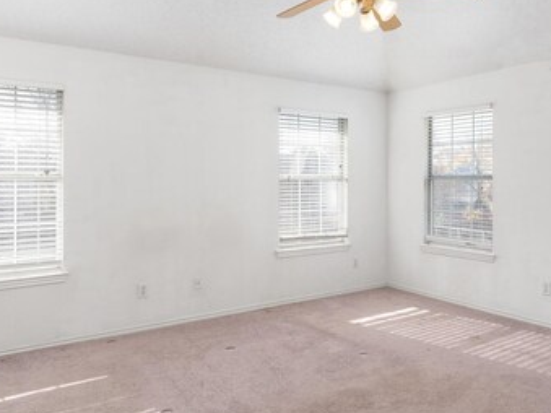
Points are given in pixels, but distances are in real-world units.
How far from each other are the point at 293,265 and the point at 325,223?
2.13 feet

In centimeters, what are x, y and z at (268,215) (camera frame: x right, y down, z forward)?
(-5, 9, 536)

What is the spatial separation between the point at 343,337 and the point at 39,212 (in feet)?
8.79

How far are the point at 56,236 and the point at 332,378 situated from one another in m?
2.54

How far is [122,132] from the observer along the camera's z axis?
4.55 m

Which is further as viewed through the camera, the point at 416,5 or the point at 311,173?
the point at 311,173

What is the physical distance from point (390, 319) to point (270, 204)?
1696 millimetres

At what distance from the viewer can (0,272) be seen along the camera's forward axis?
4220mm

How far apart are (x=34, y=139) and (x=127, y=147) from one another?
69cm

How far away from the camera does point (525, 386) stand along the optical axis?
3.17 meters

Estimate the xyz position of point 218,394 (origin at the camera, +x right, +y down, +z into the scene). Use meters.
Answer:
(-0.34, 1.17, 3.31)

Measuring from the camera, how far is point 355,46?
4825mm

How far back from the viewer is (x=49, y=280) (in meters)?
4.34

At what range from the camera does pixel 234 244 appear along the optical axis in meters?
5.17

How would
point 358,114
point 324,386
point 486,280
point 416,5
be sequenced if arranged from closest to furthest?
point 324,386 → point 416,5 → point 486,280 → point 358,114

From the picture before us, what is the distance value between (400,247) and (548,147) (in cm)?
219

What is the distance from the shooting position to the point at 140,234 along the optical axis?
4683 mm

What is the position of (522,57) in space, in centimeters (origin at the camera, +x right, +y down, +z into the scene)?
(226, -136, 431)

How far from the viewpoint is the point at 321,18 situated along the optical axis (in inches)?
170

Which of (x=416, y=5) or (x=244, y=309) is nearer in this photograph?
(x=416, y=5)

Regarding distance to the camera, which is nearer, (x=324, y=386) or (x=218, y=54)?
(x=324, y=386)

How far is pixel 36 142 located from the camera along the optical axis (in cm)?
429

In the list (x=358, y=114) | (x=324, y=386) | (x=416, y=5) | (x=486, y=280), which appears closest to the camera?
(x=324, y=386)
